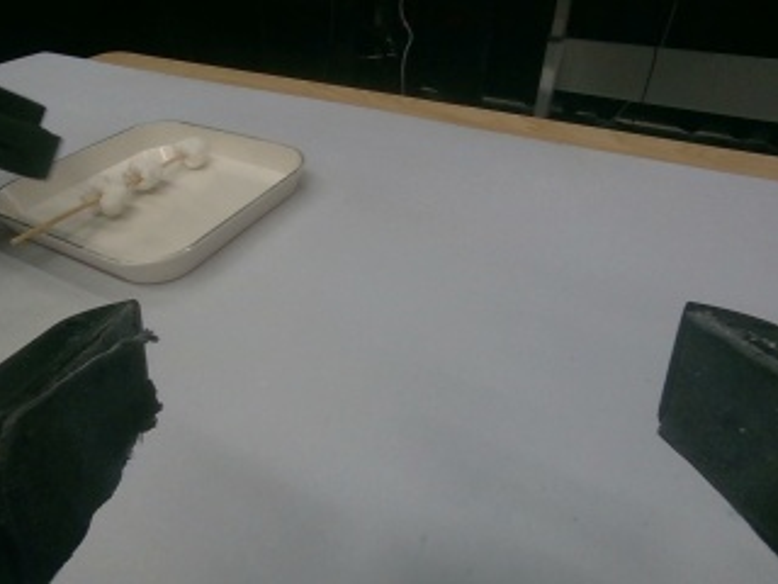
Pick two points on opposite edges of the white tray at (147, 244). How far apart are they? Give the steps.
Actual size ≈ 15.5 cm
Edge pixels: (52, 248), (280, 146)
Size in the image = √((280 − 52)² + (248 − 146)²) = 250 px
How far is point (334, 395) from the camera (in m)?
0.212
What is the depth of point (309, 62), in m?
1.630
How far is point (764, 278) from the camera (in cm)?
26.5
